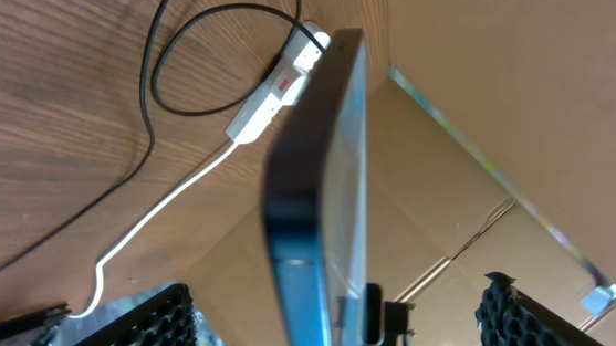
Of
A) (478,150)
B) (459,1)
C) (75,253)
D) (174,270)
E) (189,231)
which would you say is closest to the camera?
(459,1)

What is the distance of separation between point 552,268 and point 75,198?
3.100 ft

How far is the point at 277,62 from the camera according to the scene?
50.1 cm

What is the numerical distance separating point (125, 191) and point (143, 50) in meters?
0.226

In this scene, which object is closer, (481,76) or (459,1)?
(459,1)

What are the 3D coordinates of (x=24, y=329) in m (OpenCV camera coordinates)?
(-0.415, 0.231, 0.545)

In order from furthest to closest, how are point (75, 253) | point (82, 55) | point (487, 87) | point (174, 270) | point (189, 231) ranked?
point (174, 270), point (189, 231), point (487, 87), point (75, 253), point (82, 55)

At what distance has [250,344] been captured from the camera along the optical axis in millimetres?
970

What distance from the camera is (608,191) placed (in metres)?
0.494

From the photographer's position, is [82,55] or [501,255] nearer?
[82,55]

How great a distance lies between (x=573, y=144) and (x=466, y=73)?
19.4 cm

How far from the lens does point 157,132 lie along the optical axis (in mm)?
440

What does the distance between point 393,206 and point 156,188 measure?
0.574 metres

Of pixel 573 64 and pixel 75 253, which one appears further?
pixel 75 253

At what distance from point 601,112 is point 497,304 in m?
0.423

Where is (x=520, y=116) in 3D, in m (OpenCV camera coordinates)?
(0.331, -0.088, 0.541)

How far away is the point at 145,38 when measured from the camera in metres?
0.325

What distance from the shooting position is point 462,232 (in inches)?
33.89

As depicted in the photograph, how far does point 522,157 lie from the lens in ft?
2.154

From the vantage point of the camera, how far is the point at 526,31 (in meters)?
0.380

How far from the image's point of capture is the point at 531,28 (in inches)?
14.61

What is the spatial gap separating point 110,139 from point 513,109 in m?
0.555

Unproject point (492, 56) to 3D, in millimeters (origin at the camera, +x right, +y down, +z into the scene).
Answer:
(253, -159, 478)
